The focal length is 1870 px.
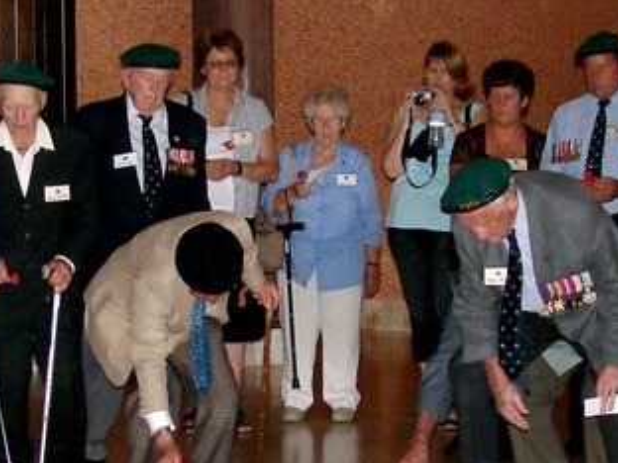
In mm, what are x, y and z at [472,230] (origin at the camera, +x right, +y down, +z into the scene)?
(550, -3, 6295)

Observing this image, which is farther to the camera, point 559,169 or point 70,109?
point 70,109

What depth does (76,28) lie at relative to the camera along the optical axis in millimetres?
11817

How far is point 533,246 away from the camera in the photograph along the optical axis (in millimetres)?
6394

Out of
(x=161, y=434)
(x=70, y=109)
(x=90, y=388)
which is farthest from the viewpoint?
(x=70, y=109)

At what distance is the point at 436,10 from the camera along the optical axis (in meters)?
12.4

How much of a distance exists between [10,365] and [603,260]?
7.90 feet

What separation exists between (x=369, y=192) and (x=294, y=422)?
1.20 meters

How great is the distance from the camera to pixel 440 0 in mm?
12431

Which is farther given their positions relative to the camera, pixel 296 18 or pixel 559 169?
pixel 296 18

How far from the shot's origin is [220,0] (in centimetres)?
1129

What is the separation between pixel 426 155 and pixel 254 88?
7.19ft

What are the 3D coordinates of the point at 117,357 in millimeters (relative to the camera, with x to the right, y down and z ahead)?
(-709, 466, 6933)

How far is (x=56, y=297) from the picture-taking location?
7403 millimetres

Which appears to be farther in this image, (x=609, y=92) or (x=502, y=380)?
(x=609, y=92)

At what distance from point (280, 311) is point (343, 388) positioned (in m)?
0.95

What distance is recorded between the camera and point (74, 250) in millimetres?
7510

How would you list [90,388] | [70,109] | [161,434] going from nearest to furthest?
[161,434], [90,388], [70,109]

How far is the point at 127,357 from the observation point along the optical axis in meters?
6.98

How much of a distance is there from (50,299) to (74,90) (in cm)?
426

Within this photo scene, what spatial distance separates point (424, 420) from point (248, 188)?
2524mm

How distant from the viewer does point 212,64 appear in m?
8.98

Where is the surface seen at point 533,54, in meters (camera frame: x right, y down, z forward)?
(1.51, -1.19, 12.53)
